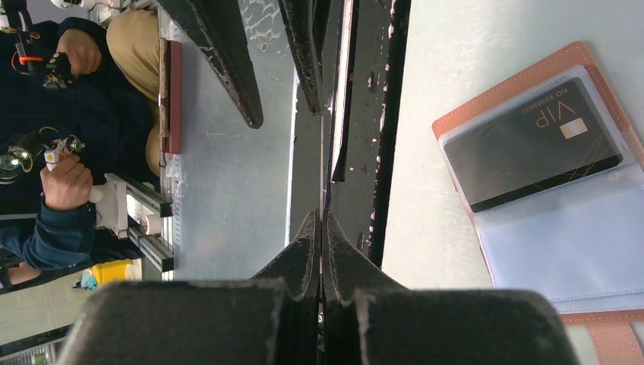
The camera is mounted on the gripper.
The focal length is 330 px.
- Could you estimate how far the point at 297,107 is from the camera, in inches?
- That's 14.5 in.
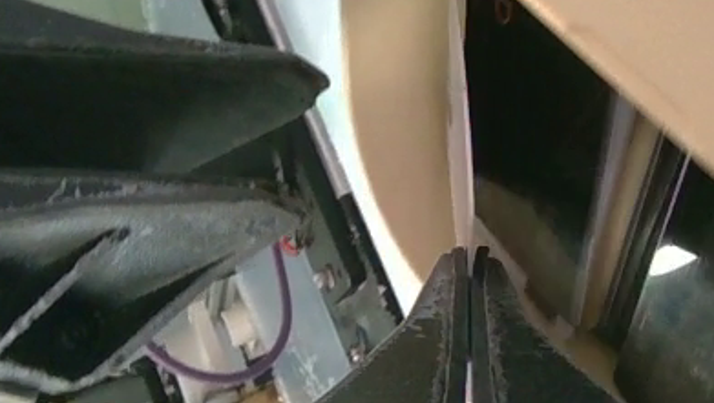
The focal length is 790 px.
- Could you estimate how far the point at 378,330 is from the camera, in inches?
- That's 16.8 in.
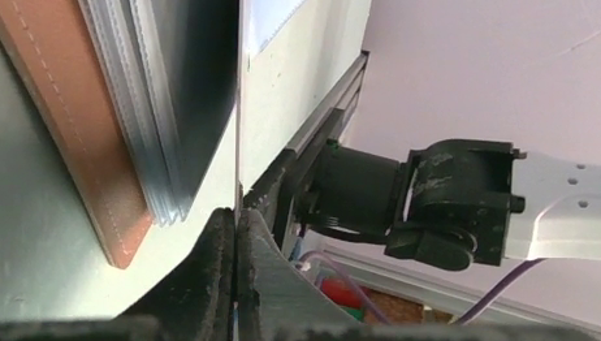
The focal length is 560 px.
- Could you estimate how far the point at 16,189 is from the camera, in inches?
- That's 3.8 in.
